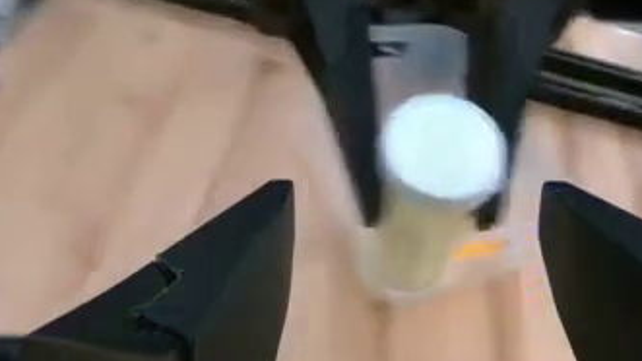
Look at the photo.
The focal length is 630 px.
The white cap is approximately 2.8 centimeters in width.
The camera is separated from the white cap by 13.4 centimeters.
